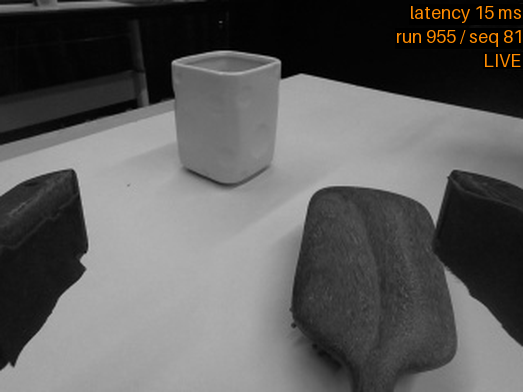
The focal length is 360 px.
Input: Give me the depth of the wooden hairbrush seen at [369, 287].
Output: About 18.6 centimeters.
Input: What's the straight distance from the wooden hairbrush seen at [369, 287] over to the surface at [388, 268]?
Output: About 1.7 centimeters.
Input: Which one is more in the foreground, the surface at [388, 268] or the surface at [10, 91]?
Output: The surface at [388, 268].
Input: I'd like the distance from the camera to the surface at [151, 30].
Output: About 186.9 centimeters.
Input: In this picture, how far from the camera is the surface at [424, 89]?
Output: About 73.3 centimeters.
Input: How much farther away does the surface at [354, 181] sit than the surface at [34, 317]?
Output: About 30.5 centimeters.
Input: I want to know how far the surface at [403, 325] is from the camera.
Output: About 17.0 centimeters.
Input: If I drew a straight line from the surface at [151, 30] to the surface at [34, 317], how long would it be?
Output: About 210.6 centimeters.
